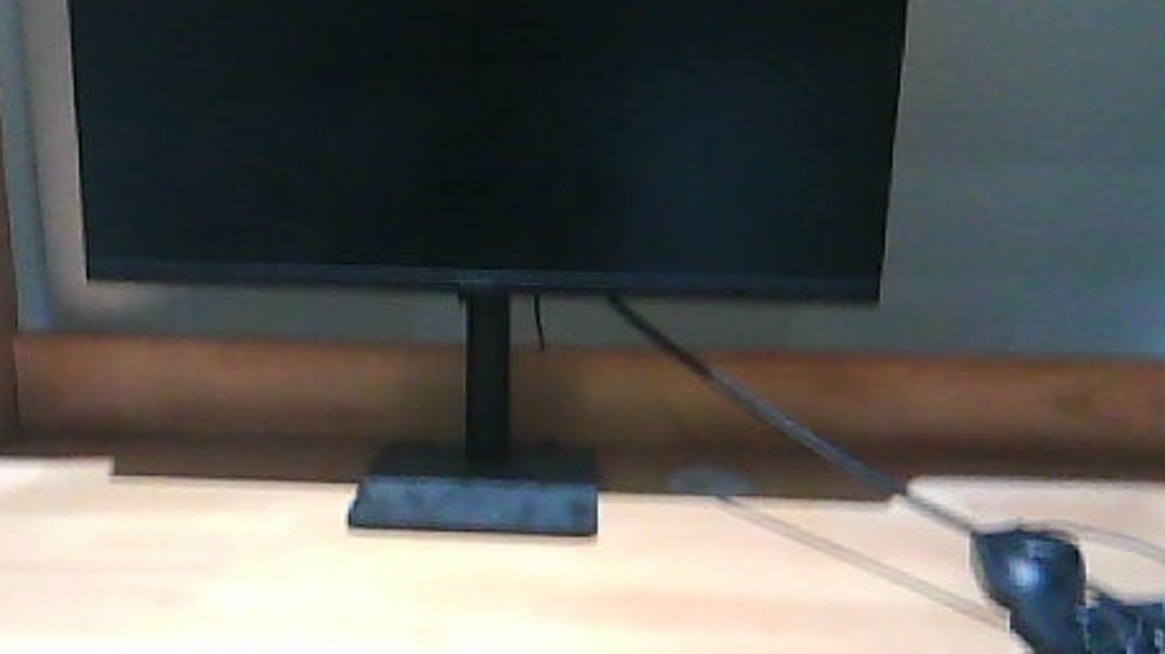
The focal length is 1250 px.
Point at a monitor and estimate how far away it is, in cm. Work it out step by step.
Location: (484, 87)
Opposite edges: (82, 208), (886, 208)
Apparent size = 886 - 82 = 804 px
Physical size ≈ 53.1 cm
Distance = focal length × physical size / apparent size = 1250 × 53.1 / 804 = 82.6 cm
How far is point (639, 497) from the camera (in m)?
0.937
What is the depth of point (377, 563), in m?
0.807
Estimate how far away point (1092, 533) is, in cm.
89.5
